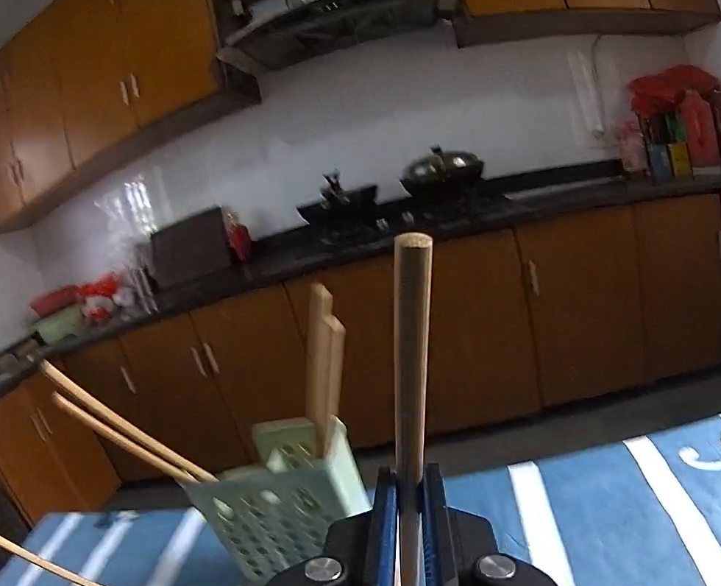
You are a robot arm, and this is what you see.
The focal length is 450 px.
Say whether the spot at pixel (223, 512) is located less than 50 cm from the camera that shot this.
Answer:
yes
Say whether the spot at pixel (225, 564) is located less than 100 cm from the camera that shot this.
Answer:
yes
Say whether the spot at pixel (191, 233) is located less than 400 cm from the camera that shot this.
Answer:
yes
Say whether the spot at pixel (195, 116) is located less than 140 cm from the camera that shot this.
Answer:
no
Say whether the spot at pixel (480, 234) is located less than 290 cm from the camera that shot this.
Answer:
yes
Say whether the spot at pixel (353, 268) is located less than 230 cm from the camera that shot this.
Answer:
yes
